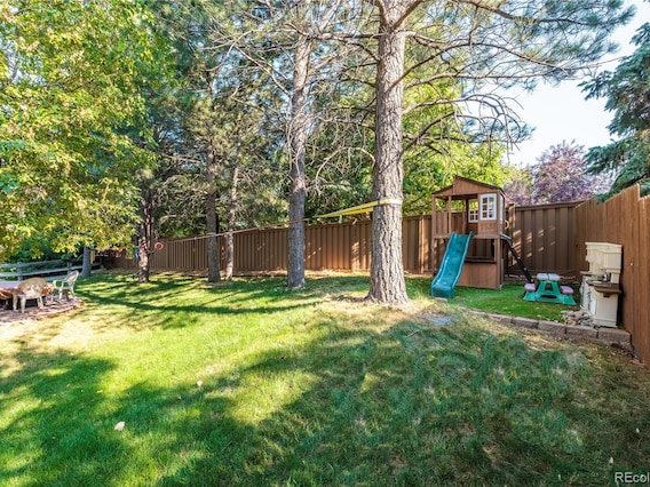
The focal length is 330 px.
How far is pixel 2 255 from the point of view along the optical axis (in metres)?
5.33

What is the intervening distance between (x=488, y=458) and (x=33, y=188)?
243 inches

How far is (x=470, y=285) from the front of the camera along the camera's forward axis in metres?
6.57

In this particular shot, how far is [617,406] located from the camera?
2338 mm

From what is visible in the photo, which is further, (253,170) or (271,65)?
(253,170)

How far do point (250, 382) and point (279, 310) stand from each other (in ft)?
6.09

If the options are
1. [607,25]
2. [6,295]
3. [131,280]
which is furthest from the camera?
[131,280]

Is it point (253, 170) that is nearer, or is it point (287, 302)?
point (287, 302)

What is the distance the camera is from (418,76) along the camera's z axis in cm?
626

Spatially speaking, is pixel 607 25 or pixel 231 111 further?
pixel 231 111

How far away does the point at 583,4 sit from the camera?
3.80 m

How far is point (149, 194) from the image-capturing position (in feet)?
33.3

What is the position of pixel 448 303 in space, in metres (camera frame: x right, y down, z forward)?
(1.76, 0.86, 4.71)

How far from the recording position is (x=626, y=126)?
17.8 feet

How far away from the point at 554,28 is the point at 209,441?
581 centimetres

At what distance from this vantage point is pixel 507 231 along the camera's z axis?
287 inches

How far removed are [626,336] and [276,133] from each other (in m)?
7.80

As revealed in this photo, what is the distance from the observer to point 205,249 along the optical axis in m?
12.6

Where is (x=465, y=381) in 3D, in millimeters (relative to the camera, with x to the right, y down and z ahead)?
(1143, 1126, 2687)

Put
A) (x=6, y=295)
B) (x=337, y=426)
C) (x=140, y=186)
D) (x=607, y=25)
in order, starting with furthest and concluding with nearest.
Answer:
(x=140, y=186)
(x=6, y=295)
(x=607, y=25)
(x=337, y=426)

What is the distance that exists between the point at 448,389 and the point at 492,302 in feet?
9.54

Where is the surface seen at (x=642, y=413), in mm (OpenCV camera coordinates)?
(2147, 1150, 2236)

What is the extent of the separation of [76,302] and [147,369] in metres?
5.46
